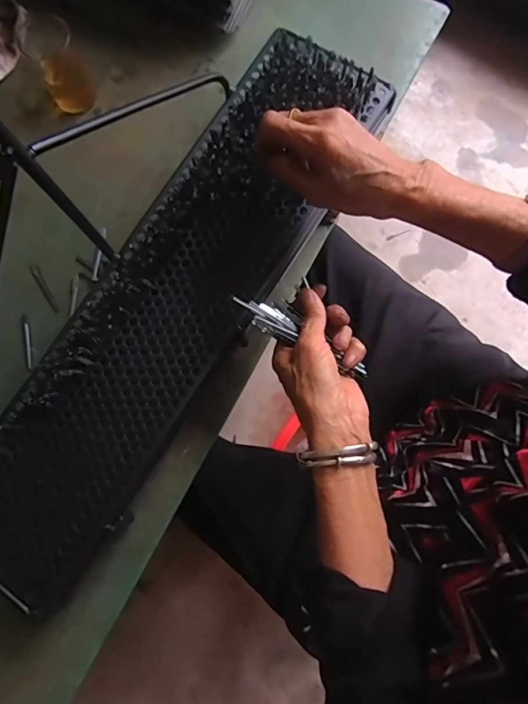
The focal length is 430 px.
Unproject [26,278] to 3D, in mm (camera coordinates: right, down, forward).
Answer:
(-279, -86, 492)

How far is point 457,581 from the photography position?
0.950 feet

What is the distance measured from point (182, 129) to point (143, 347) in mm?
290

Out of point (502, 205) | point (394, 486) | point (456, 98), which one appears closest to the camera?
point (502, 205)

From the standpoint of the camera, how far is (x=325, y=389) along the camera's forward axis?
32.4 centimetres

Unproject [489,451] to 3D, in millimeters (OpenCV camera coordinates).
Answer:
(189, 83, 362)

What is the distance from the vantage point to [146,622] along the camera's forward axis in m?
0.934

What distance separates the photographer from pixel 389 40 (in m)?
0.550

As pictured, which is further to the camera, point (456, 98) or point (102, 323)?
point (456, 98)

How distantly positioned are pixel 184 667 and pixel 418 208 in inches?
41.51

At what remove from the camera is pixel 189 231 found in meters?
0.421

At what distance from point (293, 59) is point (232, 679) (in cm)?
115.1

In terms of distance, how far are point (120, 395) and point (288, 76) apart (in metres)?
0.356

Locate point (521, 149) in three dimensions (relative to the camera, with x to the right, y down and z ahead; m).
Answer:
(0.695, -0.547, 1.172)

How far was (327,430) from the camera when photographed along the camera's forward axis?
1.033 ft

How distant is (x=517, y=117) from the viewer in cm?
119.3

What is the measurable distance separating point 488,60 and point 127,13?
1.141 meters

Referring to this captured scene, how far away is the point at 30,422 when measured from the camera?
1.297 ft

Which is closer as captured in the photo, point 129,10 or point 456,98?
point 129,10

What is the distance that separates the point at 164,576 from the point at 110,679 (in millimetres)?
234

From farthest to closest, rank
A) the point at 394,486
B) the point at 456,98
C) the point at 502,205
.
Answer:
the point at 456,98
the point at 394,486
the point at 502,205

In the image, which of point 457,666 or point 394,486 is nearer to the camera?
point 457,666

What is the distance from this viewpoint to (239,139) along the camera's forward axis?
0.414m
